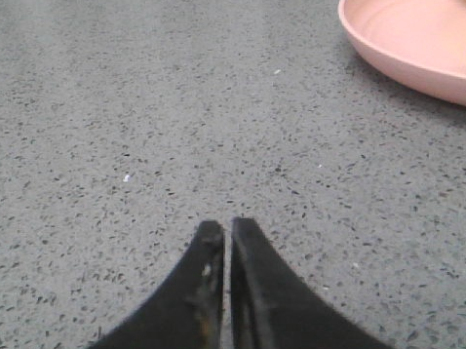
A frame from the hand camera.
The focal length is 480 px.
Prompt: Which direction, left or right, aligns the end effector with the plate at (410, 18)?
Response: right

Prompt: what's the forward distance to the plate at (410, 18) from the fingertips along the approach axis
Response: 9.1 in

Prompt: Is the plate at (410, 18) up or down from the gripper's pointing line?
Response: up

